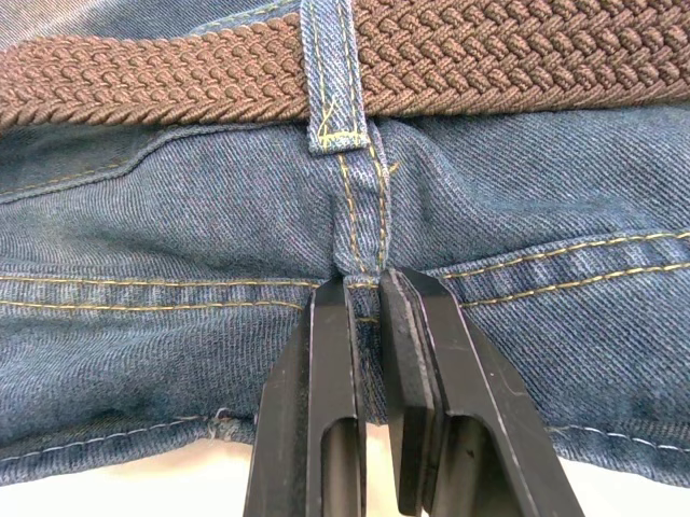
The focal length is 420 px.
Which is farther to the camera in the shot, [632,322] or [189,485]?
[189,485]

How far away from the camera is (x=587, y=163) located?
0.303 ft

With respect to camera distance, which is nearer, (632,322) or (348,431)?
(348,431)

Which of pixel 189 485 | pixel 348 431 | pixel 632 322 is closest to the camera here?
pixel 348 431

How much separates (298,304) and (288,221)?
2.0 centimetres

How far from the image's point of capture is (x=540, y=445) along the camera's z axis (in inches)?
2.19

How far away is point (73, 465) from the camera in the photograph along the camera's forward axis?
0.321 feet

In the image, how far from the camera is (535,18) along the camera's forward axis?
0.091 metres

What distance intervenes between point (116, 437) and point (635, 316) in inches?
4.61

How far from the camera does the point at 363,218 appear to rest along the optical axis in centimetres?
9.4

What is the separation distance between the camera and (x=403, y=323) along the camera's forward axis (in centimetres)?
7.5

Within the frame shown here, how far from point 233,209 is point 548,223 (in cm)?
7.0

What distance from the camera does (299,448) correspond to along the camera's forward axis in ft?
0.185

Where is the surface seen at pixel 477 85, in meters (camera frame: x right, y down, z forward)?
(0.030, -0.037, 0.093)

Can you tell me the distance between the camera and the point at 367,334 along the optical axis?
3.78 inches

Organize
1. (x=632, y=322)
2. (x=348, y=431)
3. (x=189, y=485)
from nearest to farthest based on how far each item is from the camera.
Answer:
(x=348, y=431), (x=632, y=322), (x=189, y=485)

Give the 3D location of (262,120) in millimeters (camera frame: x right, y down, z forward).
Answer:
(-18, -31, 99)

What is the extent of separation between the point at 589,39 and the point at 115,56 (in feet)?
0.367

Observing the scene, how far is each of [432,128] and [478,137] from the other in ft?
0.035

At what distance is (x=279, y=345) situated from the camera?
0.100 meters

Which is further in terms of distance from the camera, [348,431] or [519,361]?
[519,361]

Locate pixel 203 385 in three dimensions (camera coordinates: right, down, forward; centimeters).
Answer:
(-3.2, 3.1, 9.8)

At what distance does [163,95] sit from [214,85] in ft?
0.042
